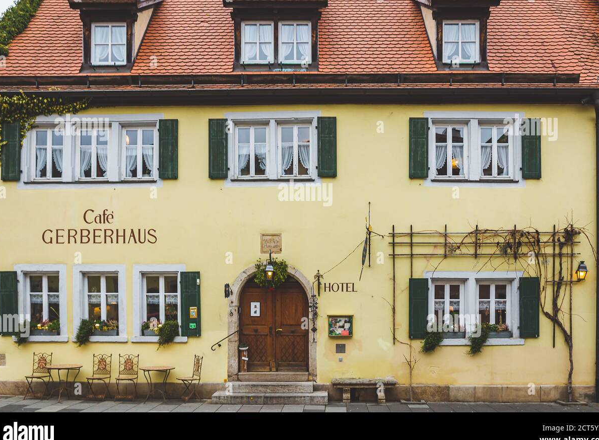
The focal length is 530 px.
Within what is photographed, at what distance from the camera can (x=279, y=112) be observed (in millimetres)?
11826

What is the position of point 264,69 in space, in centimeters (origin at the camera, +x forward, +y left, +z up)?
(1239, 83, 356)

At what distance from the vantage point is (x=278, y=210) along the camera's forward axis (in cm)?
1172

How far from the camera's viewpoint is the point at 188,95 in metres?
11.7

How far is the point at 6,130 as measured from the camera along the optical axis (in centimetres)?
1192

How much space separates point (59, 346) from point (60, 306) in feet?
2.91

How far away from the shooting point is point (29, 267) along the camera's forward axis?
1183 centimetres

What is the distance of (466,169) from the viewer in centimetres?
1176

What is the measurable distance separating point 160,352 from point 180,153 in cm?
446

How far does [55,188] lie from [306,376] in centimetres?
704

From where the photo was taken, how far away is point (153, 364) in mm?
11715

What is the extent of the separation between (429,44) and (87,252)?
371 inches

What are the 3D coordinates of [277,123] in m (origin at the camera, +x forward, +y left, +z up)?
(11.94, 0.49, 2.20)

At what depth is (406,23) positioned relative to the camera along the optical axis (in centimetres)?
1338

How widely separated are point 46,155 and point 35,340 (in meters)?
4.17

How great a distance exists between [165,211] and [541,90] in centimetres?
872

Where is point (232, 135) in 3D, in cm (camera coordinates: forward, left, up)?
(1187, 151, 190)

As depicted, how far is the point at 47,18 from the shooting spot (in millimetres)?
13851
